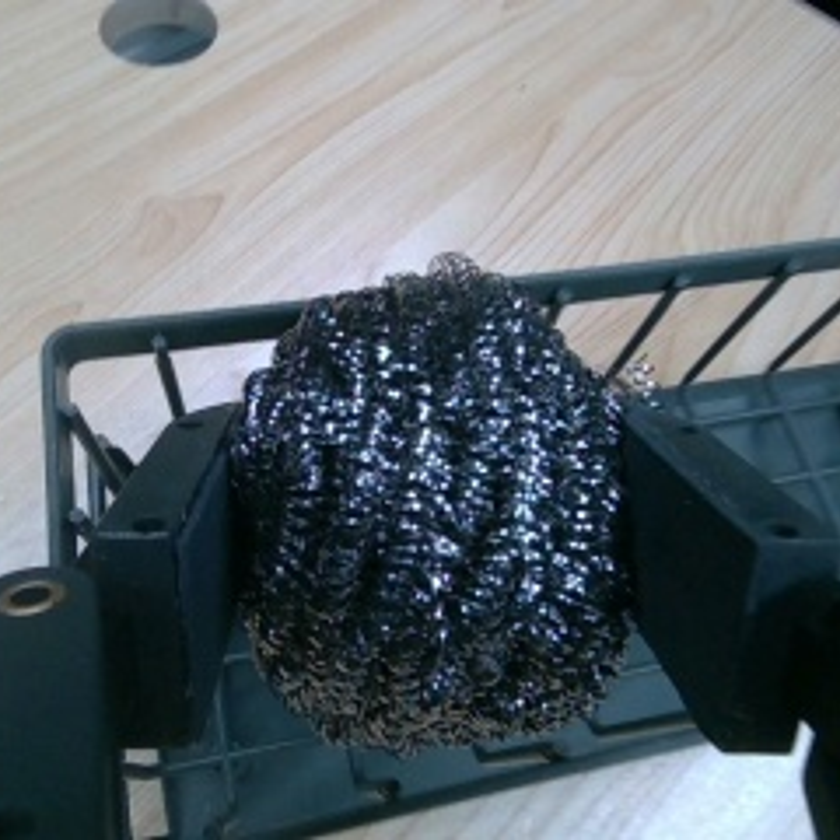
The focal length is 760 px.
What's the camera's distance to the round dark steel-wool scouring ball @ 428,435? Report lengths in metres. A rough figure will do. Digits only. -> 0.09
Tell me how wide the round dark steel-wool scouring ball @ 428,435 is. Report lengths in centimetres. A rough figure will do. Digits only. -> 4
